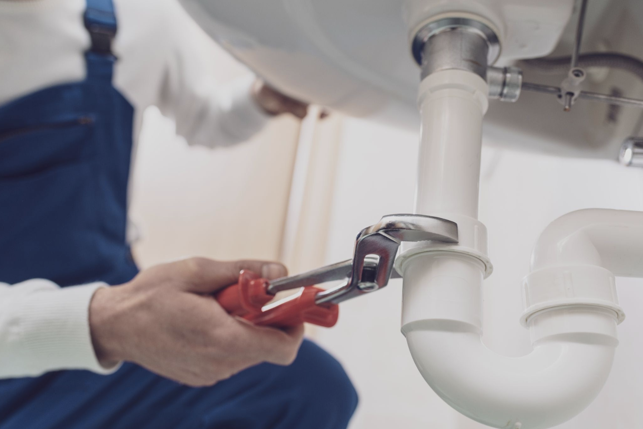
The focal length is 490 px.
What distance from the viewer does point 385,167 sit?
2.85ft

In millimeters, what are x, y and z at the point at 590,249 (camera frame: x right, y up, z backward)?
(136, -18, -250)

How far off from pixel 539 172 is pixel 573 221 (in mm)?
363

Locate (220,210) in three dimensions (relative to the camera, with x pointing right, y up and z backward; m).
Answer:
(-0.23, 0.01, -1.12)

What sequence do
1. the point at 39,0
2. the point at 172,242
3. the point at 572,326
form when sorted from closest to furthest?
the point at 572,326 < the point at 39,0 < the point at 172,242

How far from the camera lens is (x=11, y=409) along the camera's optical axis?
0.49 m

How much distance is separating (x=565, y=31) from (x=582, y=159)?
15 cm

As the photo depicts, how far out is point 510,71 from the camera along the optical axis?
11.8 inches

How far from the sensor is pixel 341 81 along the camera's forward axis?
386 mm

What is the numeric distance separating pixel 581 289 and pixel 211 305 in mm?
249

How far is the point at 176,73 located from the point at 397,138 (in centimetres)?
39

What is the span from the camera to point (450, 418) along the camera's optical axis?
67 cm

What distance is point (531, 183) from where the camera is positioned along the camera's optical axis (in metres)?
0.60

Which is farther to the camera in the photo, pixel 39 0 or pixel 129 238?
pixel 129 238

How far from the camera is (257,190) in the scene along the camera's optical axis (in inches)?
44.9

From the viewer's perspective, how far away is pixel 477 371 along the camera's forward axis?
0.22m

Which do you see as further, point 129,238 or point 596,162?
point 129,238

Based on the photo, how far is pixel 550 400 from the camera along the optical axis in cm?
22

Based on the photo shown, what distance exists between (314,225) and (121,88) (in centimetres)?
48

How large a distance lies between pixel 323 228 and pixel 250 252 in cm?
21

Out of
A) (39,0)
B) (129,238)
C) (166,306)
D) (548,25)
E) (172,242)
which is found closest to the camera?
(548,25)

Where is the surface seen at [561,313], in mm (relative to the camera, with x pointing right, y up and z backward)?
(115, -47, -237)

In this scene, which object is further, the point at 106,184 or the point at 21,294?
the point at 106,184
